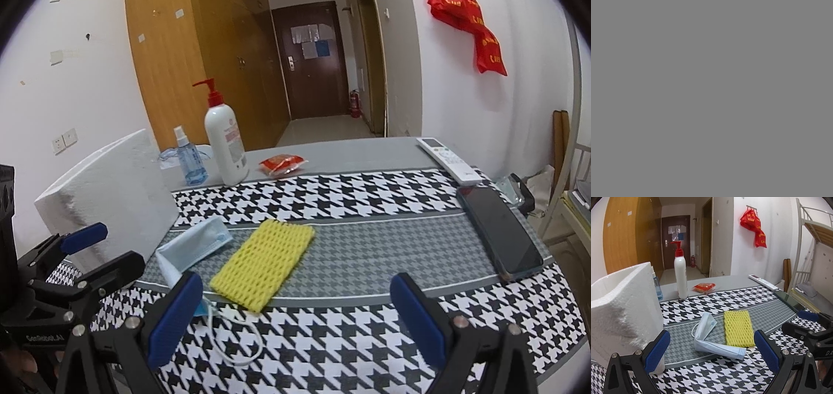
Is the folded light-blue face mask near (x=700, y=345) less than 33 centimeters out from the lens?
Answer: Yes.
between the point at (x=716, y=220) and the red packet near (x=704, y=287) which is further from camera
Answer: Comparing how far the point at (x=716, y=220) and the red packet near (x=704, y=287) are from the camera, the farther is the point at (x=716, y=220).
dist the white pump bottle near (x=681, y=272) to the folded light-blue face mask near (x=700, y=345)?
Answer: A string stretched from the white pump bottle near (x=681, y=272) to the folded light-blue face mask near (x=700, y=345) would measure 23.3 centimeters.
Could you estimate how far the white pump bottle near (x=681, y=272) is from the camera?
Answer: The z-distance from the camera to the white pump bottle near (x=681, y=272) is 30.6 centimeters.
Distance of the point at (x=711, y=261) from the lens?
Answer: Measured from the camera, the point at (x=711, y=261) is 209.3 centimeters away.
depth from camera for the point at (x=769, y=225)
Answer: Seen from the camera, the point at (x=769, y=225) lies at a depth of 121.6 centimeters.
